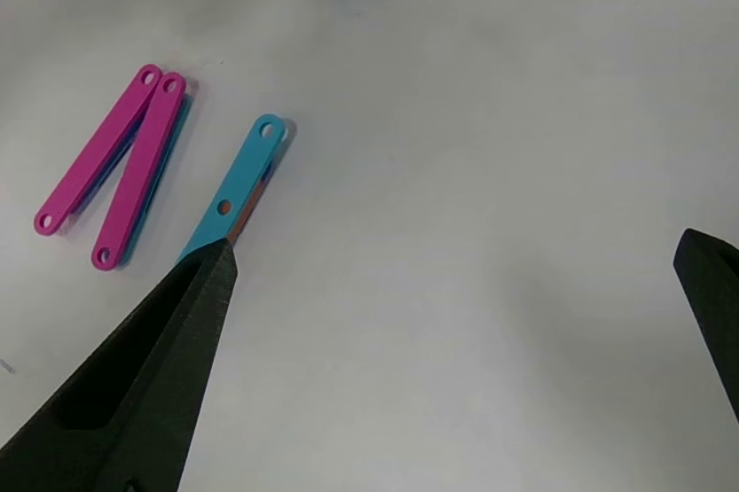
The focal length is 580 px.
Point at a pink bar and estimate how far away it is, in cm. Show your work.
Position in the image: (156, 126)
Edge pixels: (103, 269), (177, 73)
Size in pixels = √((177 − 103)² + (269 − 73)²) = 210 px
Physical size ≈ 12.9 cm
Depth = focal length × physical size ÷ size in pixels = 580 × 12.9 ÷ 210 = 35.6 cm
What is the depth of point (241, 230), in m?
0.330
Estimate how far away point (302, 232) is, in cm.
31.8
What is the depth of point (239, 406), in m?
0.305
